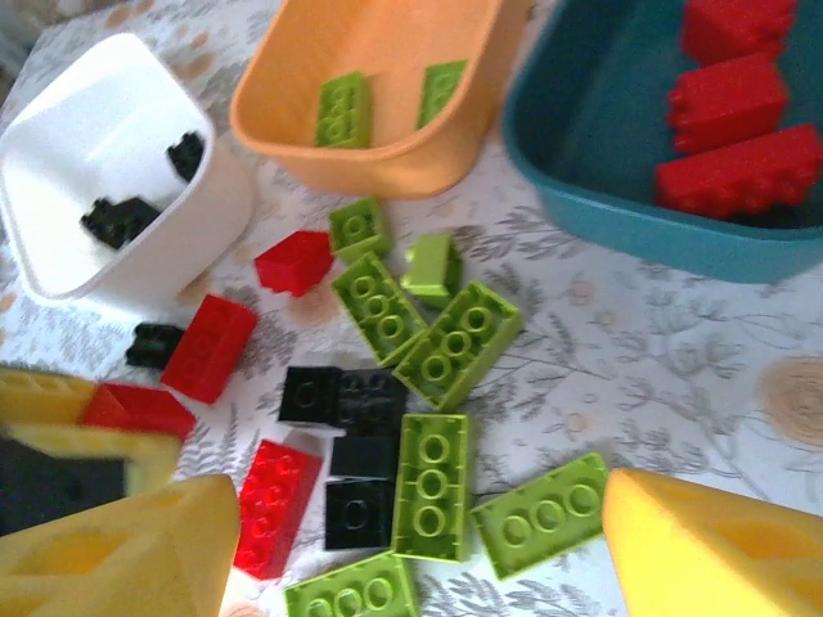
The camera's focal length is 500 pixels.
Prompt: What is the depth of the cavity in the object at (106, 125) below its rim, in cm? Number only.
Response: 6.2

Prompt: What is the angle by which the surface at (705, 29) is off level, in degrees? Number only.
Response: 88

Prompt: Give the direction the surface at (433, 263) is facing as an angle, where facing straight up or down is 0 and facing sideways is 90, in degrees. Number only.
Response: 1

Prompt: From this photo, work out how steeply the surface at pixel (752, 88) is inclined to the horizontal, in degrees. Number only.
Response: 1

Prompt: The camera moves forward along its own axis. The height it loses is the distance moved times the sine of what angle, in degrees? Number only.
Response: 59

